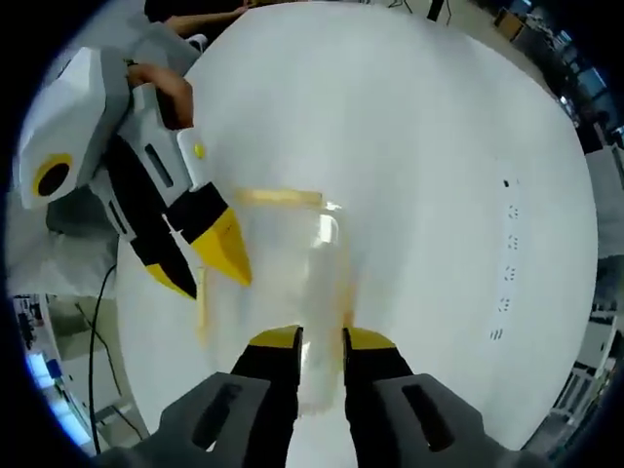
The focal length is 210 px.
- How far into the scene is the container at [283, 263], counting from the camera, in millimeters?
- The camera is 204mm from the container at [283, 263].
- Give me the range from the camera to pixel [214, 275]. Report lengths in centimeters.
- It's 20.7cm away.
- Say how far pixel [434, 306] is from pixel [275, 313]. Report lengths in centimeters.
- About 17.0cm apart.
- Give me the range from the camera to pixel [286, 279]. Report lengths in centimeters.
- Roughly 20.3cm.
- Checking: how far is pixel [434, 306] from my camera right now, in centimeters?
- Around 19.0cm.
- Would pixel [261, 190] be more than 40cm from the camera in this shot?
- No.
